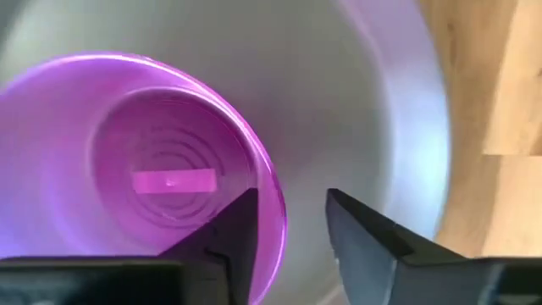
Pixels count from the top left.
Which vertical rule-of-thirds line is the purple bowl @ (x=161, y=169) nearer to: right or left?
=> left
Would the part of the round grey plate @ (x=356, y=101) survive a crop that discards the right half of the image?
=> no
